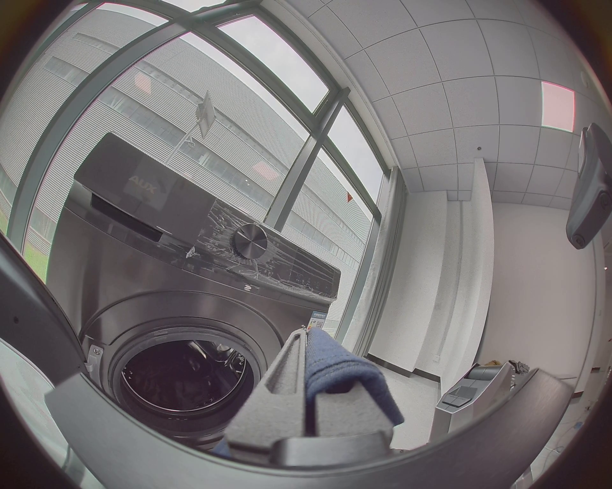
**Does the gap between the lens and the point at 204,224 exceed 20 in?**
No.

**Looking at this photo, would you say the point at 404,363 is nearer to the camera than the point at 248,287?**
No.

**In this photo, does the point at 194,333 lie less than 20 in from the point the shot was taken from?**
Yes.

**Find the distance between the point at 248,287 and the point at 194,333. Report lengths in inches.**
It's about 4.8 in.

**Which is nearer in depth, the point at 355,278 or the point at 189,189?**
The point at 189,189, I think.

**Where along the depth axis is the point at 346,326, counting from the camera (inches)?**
It's roughly 73.4 in from the lens.

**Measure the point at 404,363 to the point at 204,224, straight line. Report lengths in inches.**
About 106.6 in apart.

